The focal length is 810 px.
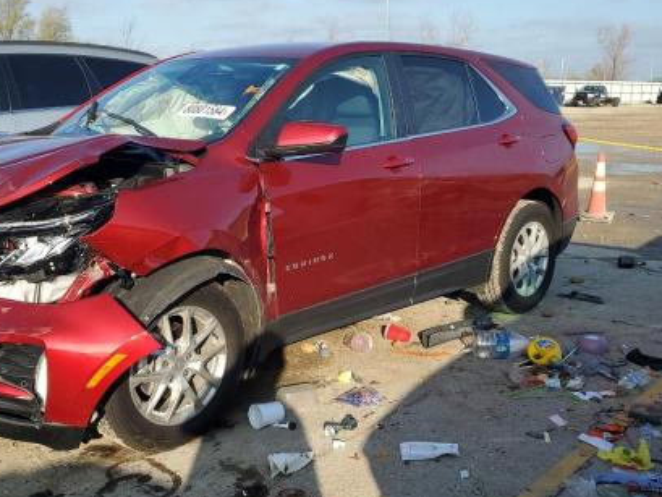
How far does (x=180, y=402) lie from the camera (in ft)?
12.0

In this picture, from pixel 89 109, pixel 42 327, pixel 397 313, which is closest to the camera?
pixel 42 327

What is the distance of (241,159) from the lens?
12.7ft

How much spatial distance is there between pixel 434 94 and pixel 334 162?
1.17 metres

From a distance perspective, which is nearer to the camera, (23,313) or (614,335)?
(23,313)

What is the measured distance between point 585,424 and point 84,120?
320 cm

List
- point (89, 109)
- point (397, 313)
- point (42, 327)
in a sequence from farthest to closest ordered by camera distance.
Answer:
point (397, 313) > point (89, 109) > point (42, 327)

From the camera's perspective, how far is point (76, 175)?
10.9 ft

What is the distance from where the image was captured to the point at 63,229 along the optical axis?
3143 millimetres

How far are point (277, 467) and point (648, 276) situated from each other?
4929 millimetres

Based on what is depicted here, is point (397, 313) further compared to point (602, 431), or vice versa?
point (397, 313)

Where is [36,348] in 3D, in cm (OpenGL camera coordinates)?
(-112, -38, -304)

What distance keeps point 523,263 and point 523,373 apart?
51.9 inches

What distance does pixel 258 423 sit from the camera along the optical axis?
13.0 feet

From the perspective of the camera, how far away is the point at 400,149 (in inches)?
185

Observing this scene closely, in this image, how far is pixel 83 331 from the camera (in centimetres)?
308

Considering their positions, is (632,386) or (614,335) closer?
(632,386)

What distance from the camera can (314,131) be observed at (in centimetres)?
386

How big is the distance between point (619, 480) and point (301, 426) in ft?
4.78

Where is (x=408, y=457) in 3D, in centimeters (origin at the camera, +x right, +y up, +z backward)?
(35, -95, -373)

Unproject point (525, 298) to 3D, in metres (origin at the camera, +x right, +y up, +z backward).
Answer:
(1.40, -0.36, -5.98)

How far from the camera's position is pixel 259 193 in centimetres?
388

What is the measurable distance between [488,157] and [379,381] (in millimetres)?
1684
